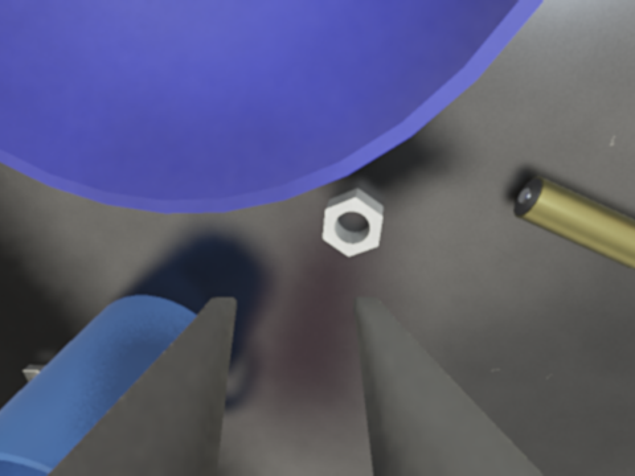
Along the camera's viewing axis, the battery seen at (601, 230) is 14 cm out.
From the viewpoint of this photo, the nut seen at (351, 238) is 16 cm away.
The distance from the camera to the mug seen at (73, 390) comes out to 14 cm.
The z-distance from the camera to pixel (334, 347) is 19 cm.
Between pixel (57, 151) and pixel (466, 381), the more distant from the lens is pixel (466, 381).
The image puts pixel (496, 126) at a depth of 14 cm.
